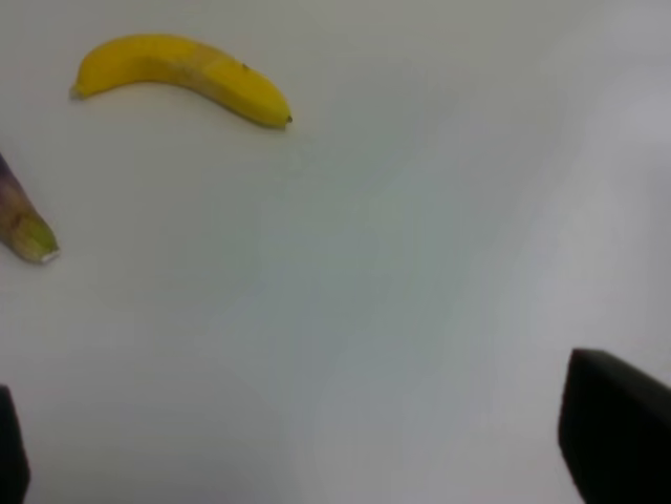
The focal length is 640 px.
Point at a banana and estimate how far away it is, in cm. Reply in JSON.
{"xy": [173, 60], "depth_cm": 50.7}
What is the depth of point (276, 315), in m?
0.414
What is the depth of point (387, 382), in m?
0.390
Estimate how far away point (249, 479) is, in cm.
35.9
